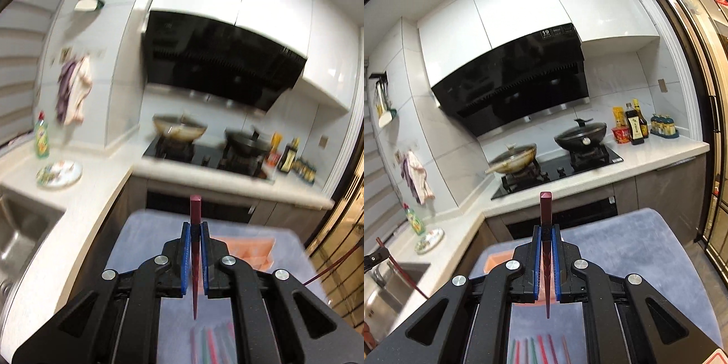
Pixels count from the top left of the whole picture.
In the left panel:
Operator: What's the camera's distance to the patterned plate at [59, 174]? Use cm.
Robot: 56.2 centimetres
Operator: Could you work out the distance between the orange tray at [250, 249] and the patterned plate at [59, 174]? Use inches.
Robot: 28.1 inches
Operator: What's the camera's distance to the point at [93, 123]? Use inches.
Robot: 27.0 inches
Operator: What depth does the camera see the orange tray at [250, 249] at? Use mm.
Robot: 383 millimetres
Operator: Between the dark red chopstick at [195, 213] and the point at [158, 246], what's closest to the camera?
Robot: The dark red chopstick at [195, 213]
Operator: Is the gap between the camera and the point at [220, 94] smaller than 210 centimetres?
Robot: Yes
